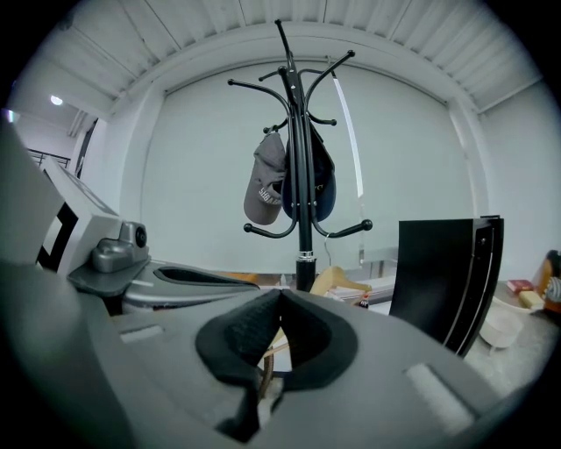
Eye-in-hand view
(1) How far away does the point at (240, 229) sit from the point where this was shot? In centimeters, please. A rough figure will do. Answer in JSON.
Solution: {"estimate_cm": 77}
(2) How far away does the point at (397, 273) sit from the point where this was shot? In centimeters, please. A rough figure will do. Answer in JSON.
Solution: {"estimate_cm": 50}
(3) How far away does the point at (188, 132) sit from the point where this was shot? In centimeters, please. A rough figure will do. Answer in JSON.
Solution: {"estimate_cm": 80}
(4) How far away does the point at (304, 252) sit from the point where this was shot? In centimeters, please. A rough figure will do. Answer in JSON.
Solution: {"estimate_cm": 30}
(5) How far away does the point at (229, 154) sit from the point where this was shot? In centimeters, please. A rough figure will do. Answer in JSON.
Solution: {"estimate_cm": 77}
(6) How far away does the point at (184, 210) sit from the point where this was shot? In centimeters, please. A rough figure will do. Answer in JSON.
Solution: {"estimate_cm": 80}
